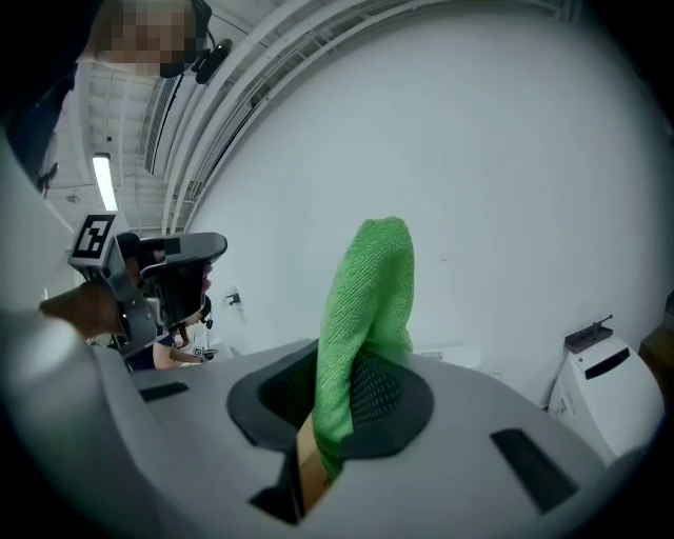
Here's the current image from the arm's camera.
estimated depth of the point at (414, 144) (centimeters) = 55.6
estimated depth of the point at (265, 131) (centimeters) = 103.8
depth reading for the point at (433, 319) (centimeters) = 59.8
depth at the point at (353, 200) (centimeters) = 73.5
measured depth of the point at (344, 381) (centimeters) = 8.2
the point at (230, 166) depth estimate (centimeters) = 136.8
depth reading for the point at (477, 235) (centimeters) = 48.4
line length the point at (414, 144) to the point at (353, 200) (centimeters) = 37.9
